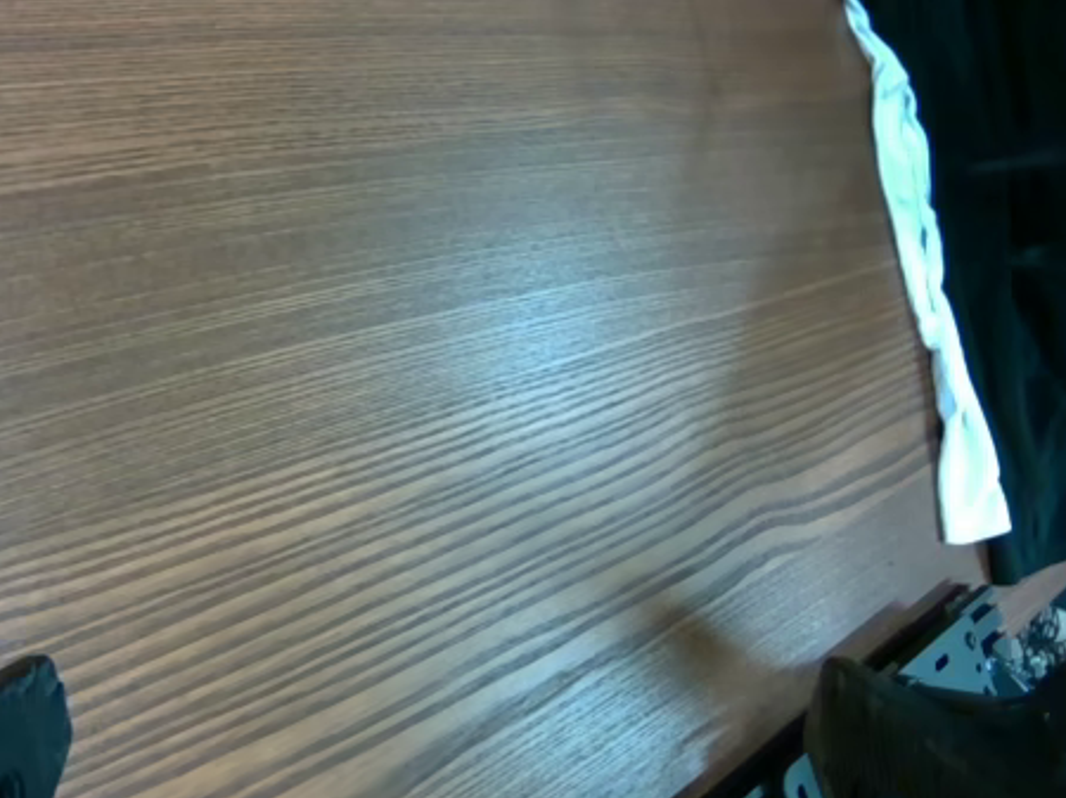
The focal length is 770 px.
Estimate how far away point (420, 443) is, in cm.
33.9
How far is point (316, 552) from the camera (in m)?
0.309
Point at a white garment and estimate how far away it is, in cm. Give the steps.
Pixel: (972, 500)
Endpoints: (887, 46), (979, 540)
Span in pixels = √((979 - 887)² + (540 - 46)²) = 502 px
True span ≈ 36.3 cm
Distance from the camera = focal length × true span / span in pixels = 770 × 36.3 / 502 = 55.7 cm
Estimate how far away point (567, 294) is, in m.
0.391
